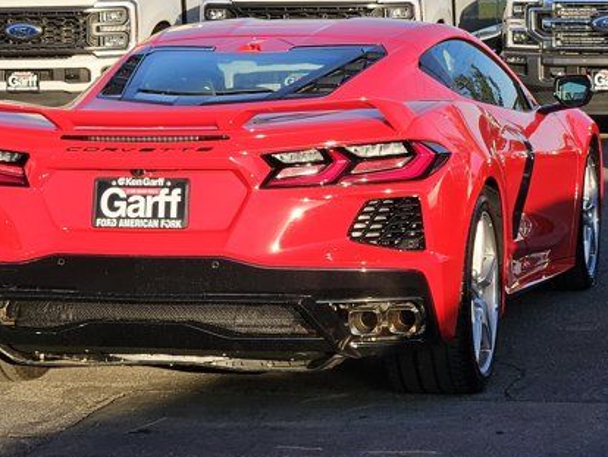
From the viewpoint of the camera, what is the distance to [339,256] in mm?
6709

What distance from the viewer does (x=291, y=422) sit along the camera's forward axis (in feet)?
23.0

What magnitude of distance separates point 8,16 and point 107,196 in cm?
1161

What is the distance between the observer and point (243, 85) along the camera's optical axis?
7.95 meters

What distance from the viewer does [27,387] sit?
7.72 meters

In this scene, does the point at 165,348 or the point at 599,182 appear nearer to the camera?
the point at 165,348

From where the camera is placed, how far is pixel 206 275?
6694 millimetres

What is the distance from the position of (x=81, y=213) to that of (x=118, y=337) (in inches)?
17.8

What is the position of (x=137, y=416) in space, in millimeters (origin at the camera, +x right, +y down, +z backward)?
(-606, 683, -7121)

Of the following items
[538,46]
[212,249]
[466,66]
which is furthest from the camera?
[538,46]

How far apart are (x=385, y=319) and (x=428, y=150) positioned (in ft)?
2.00

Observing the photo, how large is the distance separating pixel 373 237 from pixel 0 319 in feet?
4.53

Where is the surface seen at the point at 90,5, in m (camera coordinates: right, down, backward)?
(-1.96, -2.05, -17.93)

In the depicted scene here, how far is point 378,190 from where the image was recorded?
6719mm

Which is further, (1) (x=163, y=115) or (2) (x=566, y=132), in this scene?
(2) (x=566, y=132)

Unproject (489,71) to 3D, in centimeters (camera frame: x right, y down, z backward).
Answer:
(84, -71, -884)

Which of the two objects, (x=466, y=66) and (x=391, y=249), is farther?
(x=466, y=66)

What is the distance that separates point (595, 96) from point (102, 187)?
1113 centimetres

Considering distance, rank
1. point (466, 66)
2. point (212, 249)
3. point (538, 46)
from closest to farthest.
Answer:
point (212, 249) < point (466, 66) < point (538, 46)

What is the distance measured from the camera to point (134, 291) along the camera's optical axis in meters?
6.76

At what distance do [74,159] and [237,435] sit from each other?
112 cm

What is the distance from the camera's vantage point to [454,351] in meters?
7.14

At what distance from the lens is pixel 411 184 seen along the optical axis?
6.76 metres
